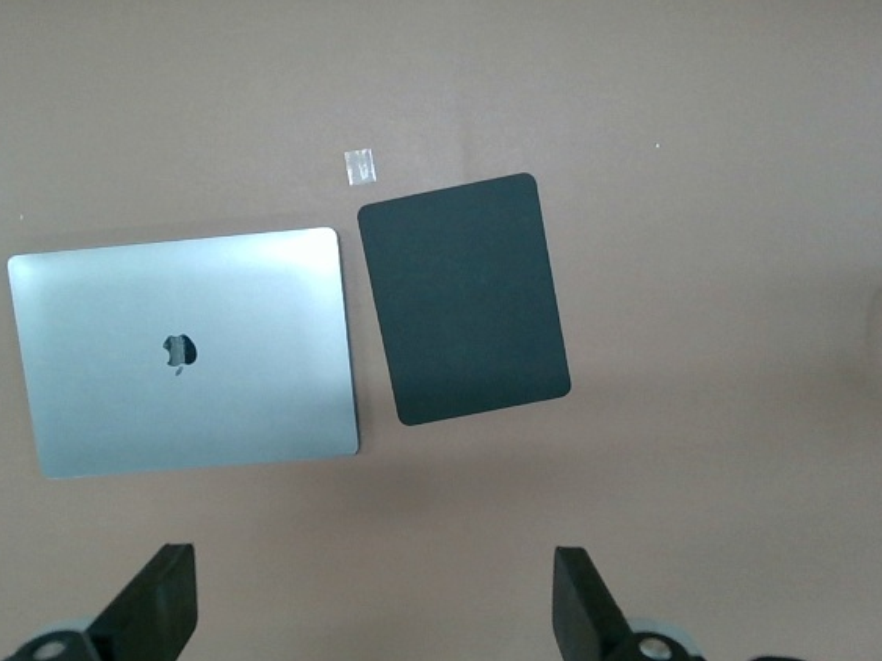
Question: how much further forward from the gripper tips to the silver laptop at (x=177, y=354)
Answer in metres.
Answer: ~0.392 m

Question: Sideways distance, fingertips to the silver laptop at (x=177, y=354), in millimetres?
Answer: 206 mm left

